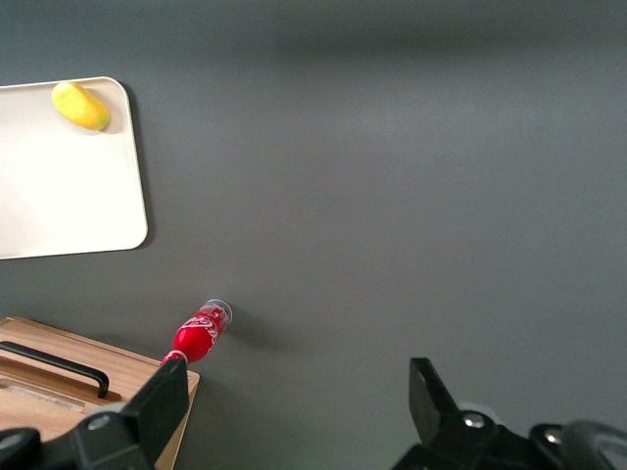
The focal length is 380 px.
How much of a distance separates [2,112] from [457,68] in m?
0.71

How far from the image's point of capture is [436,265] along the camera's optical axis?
2.019 feet

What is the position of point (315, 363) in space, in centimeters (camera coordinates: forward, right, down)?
(64.5, -0.4, 22.0)

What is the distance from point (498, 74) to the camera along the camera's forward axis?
57.1 cm

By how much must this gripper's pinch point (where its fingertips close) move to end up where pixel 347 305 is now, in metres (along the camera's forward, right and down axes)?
(0.473, 0.058, 0.062)

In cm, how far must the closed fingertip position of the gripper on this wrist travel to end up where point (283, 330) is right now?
49.7

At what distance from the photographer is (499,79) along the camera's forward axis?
572 mm

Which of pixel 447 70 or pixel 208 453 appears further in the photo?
pixel 208 453

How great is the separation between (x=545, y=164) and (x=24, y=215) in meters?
0.84

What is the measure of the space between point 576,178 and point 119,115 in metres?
0.73

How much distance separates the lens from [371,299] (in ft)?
2.05

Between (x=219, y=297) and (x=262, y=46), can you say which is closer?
(x=262, y=46)

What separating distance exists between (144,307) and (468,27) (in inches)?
26.89

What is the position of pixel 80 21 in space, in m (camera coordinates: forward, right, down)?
(0.572, -0.363, -0.328)

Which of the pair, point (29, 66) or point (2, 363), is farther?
point (29, 66)

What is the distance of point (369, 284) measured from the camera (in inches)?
24.50

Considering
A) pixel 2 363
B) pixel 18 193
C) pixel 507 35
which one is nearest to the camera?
pixel 2 363

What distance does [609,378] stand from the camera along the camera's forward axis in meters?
0.64

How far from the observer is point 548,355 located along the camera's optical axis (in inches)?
24.96

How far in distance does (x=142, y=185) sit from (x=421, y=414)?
598 mm

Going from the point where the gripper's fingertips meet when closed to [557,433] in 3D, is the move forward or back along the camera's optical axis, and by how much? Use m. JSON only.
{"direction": "back", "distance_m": 0.068}

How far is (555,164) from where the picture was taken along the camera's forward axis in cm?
58.8

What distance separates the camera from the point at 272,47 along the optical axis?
1.877ft

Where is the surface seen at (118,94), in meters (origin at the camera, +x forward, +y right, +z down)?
(0.584, -0.312, -0.220)

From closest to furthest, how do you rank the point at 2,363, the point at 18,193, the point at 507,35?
the point at 2,363
the point at 507,35
the point at 18,193

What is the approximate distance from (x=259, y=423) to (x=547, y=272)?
554 mm

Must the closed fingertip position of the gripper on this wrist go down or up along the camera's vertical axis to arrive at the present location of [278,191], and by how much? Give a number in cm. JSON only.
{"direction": "up", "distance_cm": 12.4}
